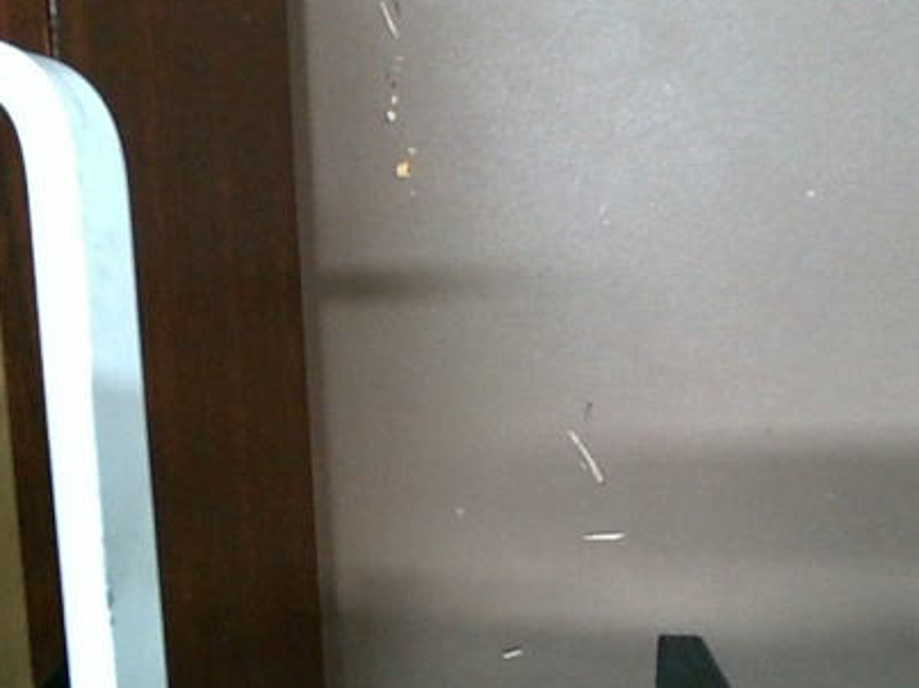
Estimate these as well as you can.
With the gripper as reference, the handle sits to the left.
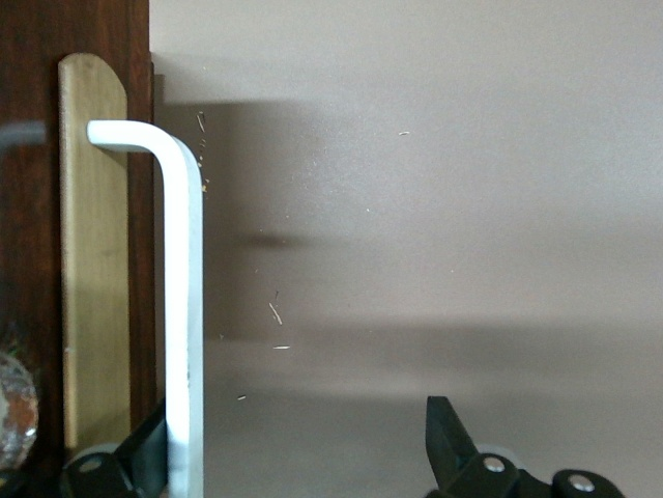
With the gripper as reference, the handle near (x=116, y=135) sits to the left.
